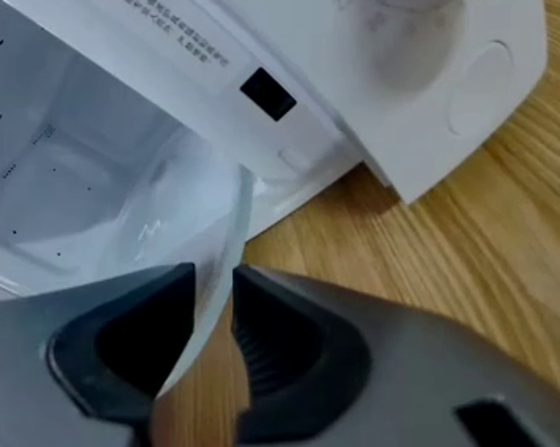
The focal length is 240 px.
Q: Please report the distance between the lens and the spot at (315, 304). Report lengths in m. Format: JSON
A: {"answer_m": 0.079}
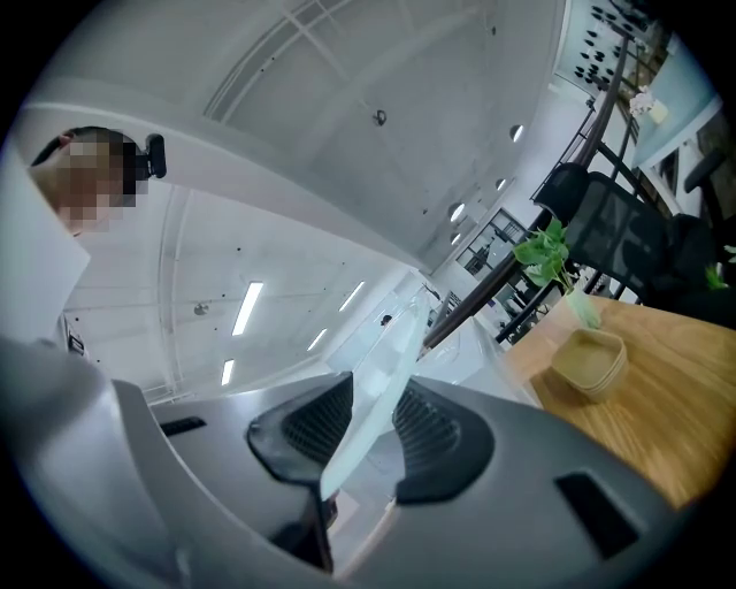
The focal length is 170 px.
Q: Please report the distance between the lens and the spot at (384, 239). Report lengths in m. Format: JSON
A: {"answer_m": 2.183}
